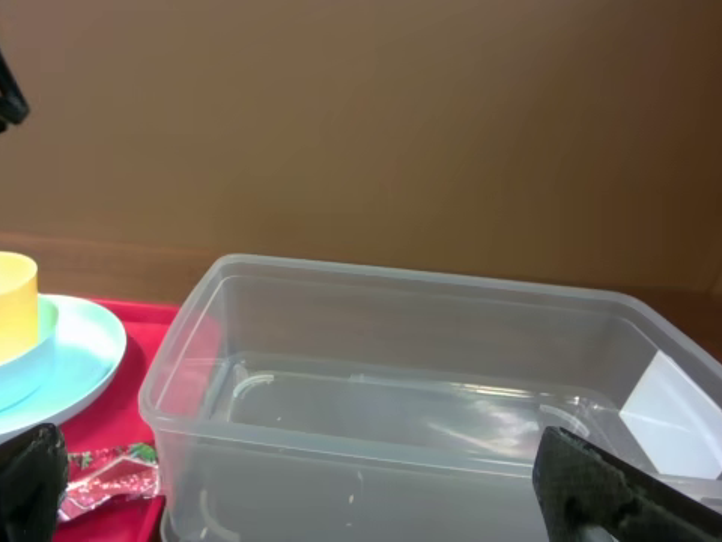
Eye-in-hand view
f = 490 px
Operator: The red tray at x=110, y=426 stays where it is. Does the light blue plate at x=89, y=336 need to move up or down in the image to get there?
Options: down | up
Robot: down
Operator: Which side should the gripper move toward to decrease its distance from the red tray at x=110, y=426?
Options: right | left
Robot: left
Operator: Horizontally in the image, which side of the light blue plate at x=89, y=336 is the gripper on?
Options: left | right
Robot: right
